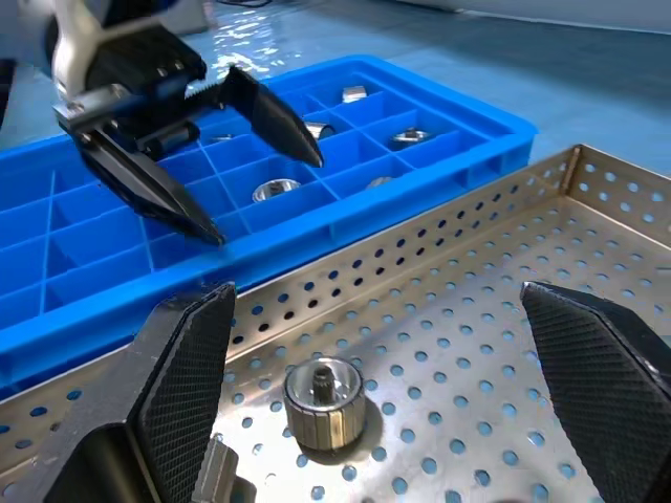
What's the depth of the spot at (x=34, y=40) in this frame, in inches? Number only.
8
I'm trying to figure out how much farther back the spot at (x=343, y=178) is than the spot at (x=528, y=460). Any idea, in inches? Number only.
4
What's the camera depth reading for the spot at (x=215, y=406), in inches? Number only.
3
